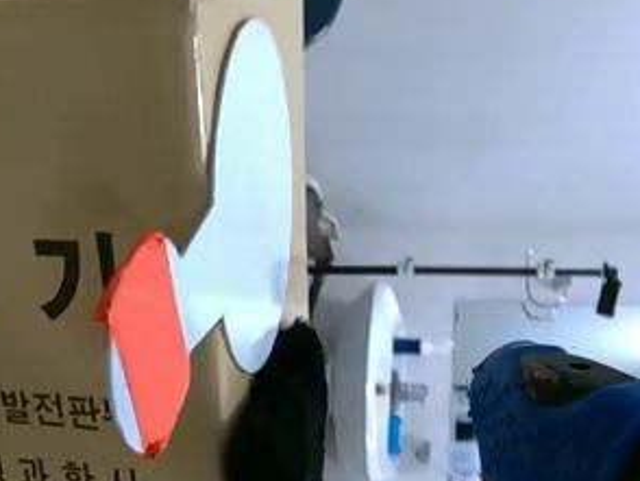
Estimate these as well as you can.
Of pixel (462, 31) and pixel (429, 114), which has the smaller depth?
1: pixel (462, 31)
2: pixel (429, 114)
1
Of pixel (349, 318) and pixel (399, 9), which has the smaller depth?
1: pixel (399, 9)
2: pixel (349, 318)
1
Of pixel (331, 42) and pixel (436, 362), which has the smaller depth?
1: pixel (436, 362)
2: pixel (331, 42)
2
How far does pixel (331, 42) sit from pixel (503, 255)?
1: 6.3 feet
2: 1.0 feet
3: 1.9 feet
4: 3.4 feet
4
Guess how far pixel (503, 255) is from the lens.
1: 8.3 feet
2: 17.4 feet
1
